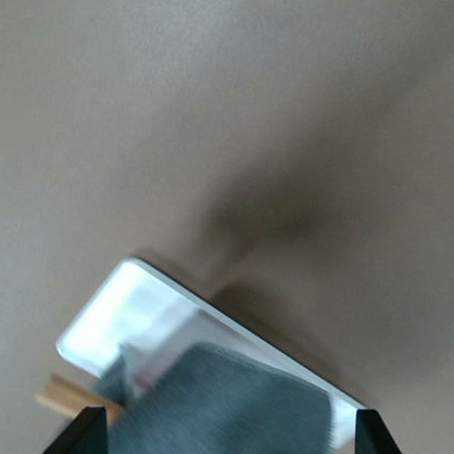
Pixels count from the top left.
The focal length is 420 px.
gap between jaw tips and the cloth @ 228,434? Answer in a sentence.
The cloth @ 228,434 is located 6.9 cm from the end effector's fingertips.
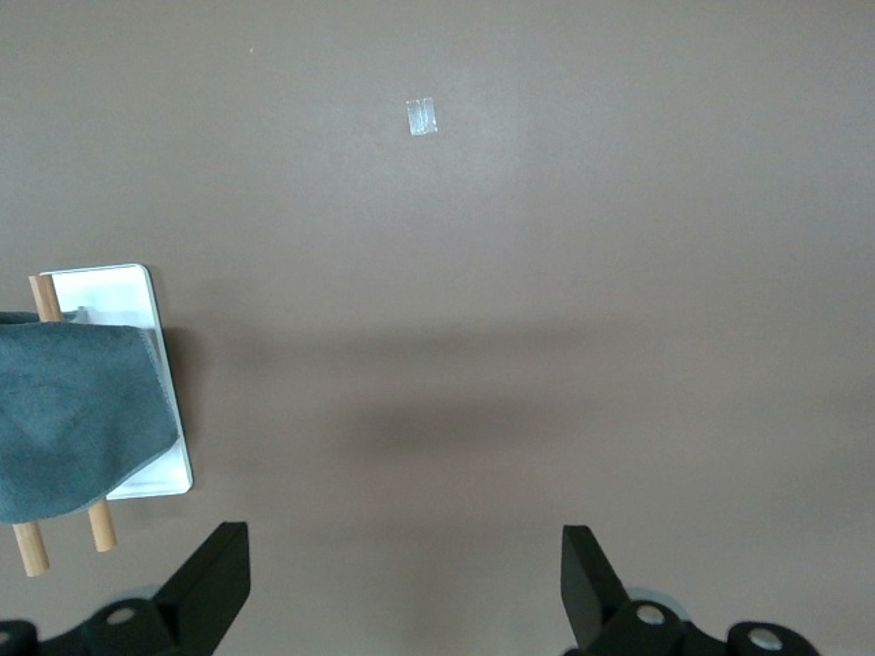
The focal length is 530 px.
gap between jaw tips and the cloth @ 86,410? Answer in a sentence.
The cloth @ 86,410 is located 38.9 cm from the end effector's fingertips.
